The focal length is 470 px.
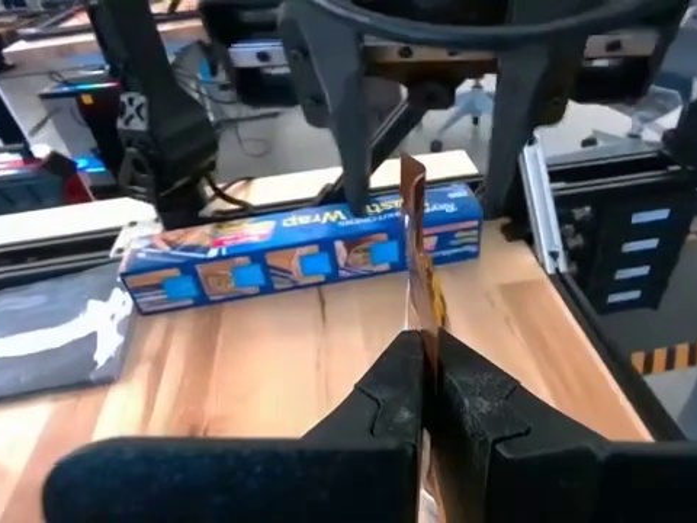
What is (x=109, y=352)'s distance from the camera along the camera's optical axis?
42.8cm

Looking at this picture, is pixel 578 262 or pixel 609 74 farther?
pixel 578 262

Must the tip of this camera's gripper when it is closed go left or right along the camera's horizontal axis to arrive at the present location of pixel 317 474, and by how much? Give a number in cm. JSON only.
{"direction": "left", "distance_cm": 2.0}

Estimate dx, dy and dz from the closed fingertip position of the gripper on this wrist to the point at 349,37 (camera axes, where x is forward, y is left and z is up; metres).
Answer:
(0.062, 0.017, 0.101)

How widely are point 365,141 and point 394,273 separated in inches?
12.72

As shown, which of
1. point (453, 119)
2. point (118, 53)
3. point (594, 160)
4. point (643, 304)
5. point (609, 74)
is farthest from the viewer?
point (453, 119)

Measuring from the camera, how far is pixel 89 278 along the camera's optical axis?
1.684 feet

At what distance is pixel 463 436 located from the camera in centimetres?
7.1

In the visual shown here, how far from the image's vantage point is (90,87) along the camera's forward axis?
205.5 cm

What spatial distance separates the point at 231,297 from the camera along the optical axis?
470 millimetres

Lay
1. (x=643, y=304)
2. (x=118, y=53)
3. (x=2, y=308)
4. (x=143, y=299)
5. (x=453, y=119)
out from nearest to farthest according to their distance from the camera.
(x=118, y=53), (x=143, y=299), (x=2, y=308), (x=643, y=304), (x=453, y=119)

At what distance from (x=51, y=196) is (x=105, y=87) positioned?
0.539 metres

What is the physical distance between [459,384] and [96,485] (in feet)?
0.175

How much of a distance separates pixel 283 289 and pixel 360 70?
0.322 m

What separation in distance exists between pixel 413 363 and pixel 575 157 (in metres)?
0.588

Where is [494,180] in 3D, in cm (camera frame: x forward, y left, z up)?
(15.1, -4.8, 2.6)

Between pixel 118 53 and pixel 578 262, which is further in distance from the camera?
pixel 578 262

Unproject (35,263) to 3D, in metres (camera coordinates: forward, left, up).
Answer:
(0.545, 0.349, -0.003)

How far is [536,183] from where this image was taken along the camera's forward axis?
457mm

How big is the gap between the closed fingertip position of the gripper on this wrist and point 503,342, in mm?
309

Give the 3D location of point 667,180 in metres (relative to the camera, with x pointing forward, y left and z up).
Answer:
(0.515, -0.367, 0.093)

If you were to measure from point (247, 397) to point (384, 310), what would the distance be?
14.3cm

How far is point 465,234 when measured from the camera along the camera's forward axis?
1.503ft

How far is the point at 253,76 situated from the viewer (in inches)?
8.79

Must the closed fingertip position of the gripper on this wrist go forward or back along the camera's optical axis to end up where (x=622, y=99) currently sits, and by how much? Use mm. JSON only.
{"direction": "forward", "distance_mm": 90}

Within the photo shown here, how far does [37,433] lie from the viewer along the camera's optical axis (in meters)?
0.380
